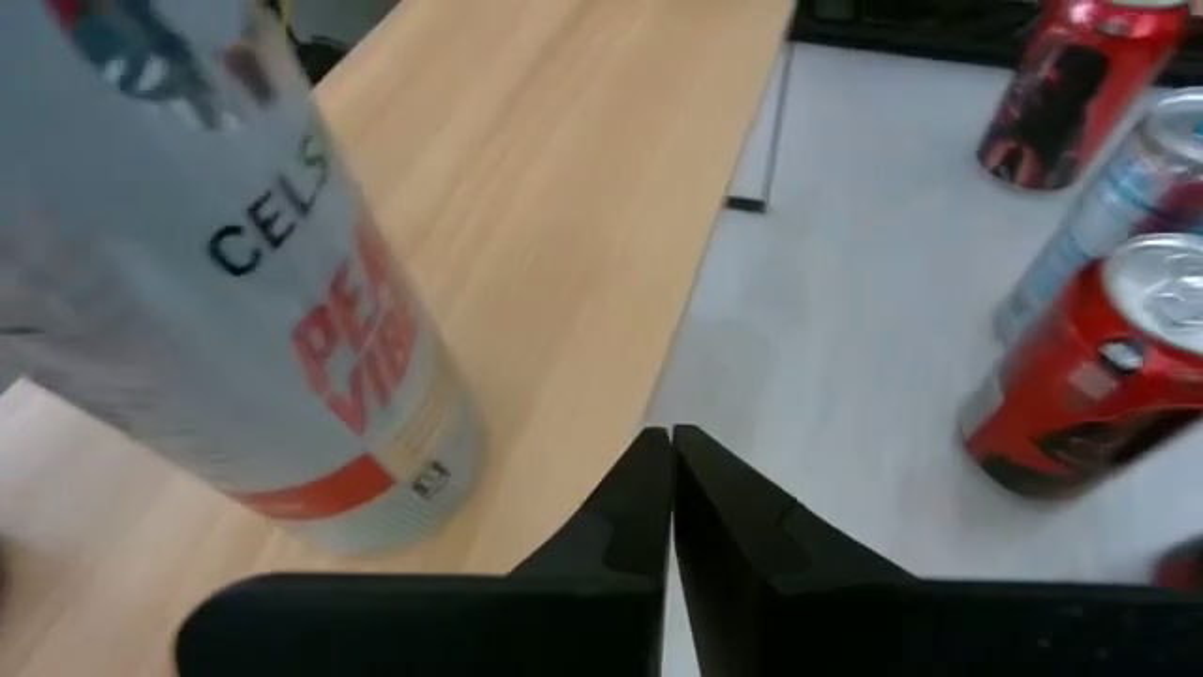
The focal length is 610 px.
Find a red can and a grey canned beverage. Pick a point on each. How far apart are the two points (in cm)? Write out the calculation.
Red can: pixel (1087, 395), depth ≈ 22.2 cm
Grey canned beverage: pixel (1141, 196), depth ≈ 24.4 cm
Gap in the image plane ≈ 8.8 cm
Depth gap = 24.4 − 22.2 = 2.2 cm
Total distance = √(gap in the image plane² + depth gap²) = √(8.8² + 2.2²) = 9.1 cm
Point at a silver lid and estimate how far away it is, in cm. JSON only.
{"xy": [1155, 266], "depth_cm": 21.2}
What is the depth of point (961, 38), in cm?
48.0
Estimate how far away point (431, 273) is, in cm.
20.4
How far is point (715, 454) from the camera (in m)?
0.09
